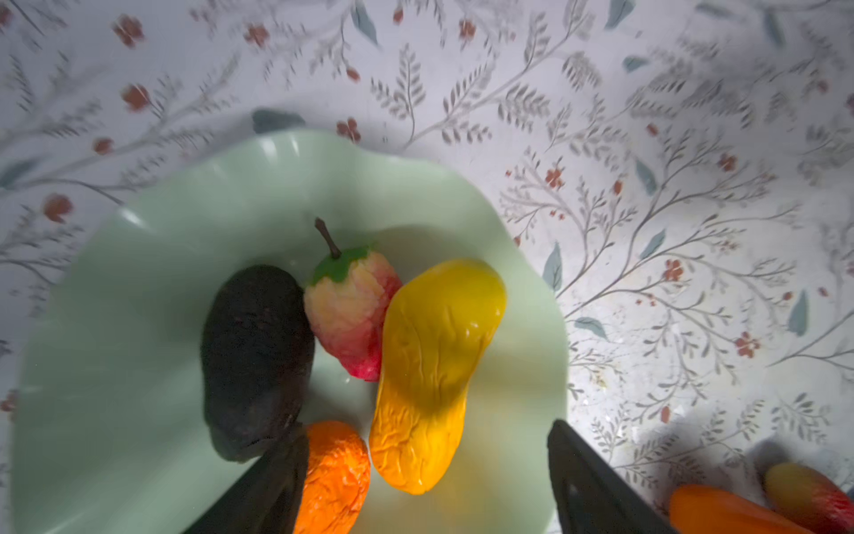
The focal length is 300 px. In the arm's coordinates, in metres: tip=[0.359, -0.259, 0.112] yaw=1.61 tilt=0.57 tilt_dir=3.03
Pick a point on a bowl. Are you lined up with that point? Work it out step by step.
Bowl: pixel (120, 466)
Going straight down, the gripper lands at: (417, 405)
Gap right in the picture ~ -0.128 m
Gap up in the picture ~ -0.026 m
Picture right, in the arm's axes = (cos(yaw), sin(yaw)) = (cos(1.61), sin(1.61)) = (-0.039, 0.999)
Picture up, in the arm's axes = (-sin(yaw), cos(yaw)) = (-0.999, -0.039)
Move = gap right * picture right + gap up * picture up = -0.128 * (-0.039, 0.999) + (-0.026) * (-0.999, -0.039) = (0.031, -0.127) m
Goal = tip + move = (0.359, -0.259) + (0.031, -0.127) = (0.390, -0.386) m
Length of the move = sqrt(0.031**2 + (-0.127)**2) = 0.131 m
Lined up (within 0.02 m)? 0.131 >= 0.02, so no
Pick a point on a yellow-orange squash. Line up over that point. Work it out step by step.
Yellow-orange squash: pixel (446, 310)
Going straight down, the gripper lands at: (417, 405)
Gap right in the picture ~ 0.009 m
Gap up in the picture ~ 0.037 m
Picture right, in the arm's axes = (cos(yaw), sin(yaw)) = (cos(1.61), sin(1.61)) = (-0.039, 0.999)
Picture up, in the arm's axes = (-sin(yaw), cos(yaw)) = (-0.999, -0.039)
Move = gap right * picture right + gap up * picture up = 0.009 * (-0.039, 0.999) + 0.037 * (-0.999, -0.039) = (-0.037, 0.008) m
Goal = tip + move = (0.359, -0.259) + (-0.037, 0.008) = (0.322, -0.251) m
Length of the move = sqrt((-0.037)**2 + 0.008**2) = 0.038 m
Lined up before moving (within 0.02 m)? 0.038 >= 0.02, so no
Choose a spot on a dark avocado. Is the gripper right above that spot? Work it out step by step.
Dark avocado: pixel (256, 336)
Going straight down, the gripper lands at: (417, 405)
Gap right in the picture ~ -0.072 m
Gap up in the picture ~ 0.026 m
Picture right, in the arm's axes = (cos(yaw), sin(yaw)) = (cos(1.61), sin(1.61)) = (-0.039, 0.999)
Picture up, in the arm's axes = (-sin(yaw), cos(yaw)) = (-0.999, -0.039)
Move = gap right * picture right + gap up * picture up = -0.072 * (-0.039, 0.999) + 0.026 * (-0.999, -0.039) = (-0.023, -0.073) m
Goal = tip + move = (0.359, -0.259) + (-0.023, -0.073) = (0.336, -0.332) m
Length of the move = sqrt((-0.023)**2 + (-0.073)**2) = 0.077 m
Lined up (within 0.02 m)? 0.077 >= 0.02, so no
